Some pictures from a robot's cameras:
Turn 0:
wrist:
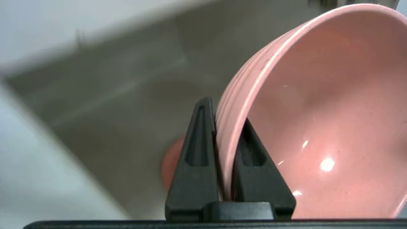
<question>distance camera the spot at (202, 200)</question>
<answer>65 mm</answer>
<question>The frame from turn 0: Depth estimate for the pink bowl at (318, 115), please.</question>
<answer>160 mm</answer>
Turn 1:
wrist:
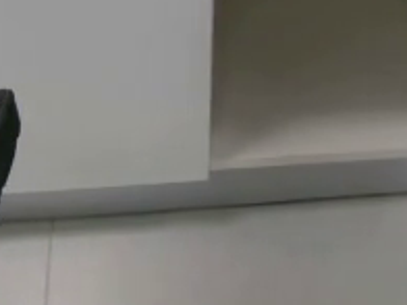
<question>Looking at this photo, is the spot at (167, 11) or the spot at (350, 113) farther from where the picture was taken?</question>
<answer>The spot at (350, 113)</answer>
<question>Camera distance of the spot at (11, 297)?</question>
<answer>855 mm</answer>
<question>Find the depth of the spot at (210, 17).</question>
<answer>711 mm</answer>
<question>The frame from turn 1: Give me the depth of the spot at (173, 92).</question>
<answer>769 mm</answer>
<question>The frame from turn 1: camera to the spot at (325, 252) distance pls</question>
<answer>900 mm</answer>
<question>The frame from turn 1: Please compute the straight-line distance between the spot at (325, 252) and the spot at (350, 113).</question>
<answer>193 mm</answer>
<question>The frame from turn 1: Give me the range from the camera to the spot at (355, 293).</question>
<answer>860 mm</answer>
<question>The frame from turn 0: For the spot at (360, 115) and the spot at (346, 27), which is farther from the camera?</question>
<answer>The spot at (360, 115)</answer>
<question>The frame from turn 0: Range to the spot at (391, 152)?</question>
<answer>145 mm</answer>
